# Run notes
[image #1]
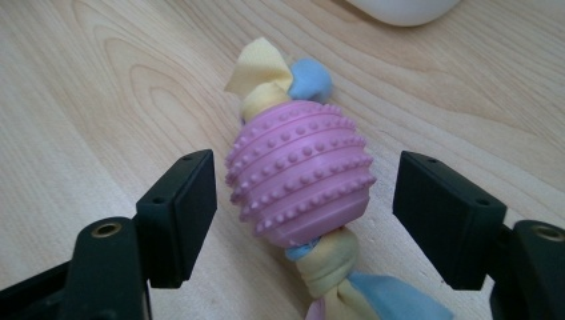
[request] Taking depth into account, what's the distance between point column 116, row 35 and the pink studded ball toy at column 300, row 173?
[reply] ~0.164m
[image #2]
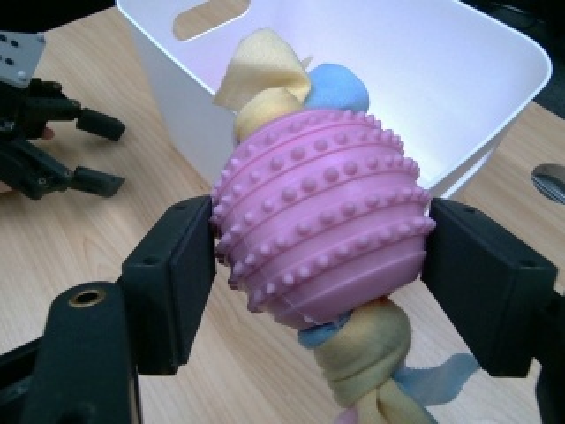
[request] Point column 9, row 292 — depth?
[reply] ~0.305m
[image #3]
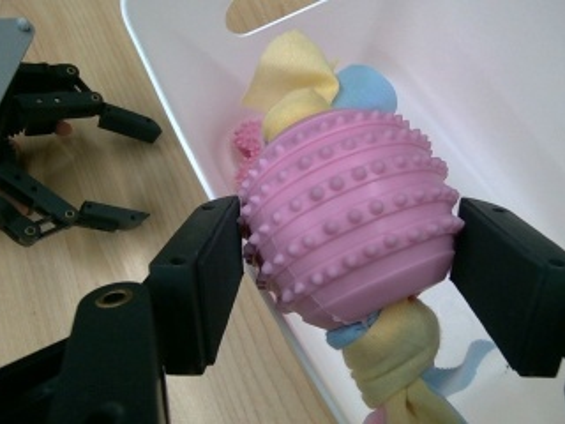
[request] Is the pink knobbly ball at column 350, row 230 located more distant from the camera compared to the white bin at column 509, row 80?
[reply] no
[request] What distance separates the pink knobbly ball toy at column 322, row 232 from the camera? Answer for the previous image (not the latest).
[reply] ~0.081m
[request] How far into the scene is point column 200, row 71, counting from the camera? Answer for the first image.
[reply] ~0.170m
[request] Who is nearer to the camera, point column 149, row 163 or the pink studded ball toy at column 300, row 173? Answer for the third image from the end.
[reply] the pink studded ball toy at column 300, row 173
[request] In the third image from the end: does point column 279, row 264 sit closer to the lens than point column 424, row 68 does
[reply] yes
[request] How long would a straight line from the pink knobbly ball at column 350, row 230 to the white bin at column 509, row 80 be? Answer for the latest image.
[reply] ~0.192m
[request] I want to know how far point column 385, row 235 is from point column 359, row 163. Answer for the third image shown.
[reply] ~0.017m
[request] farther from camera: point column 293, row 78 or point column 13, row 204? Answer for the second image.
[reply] point column 13, row 204
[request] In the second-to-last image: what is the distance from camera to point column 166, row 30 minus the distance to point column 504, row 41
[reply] ~0.066m
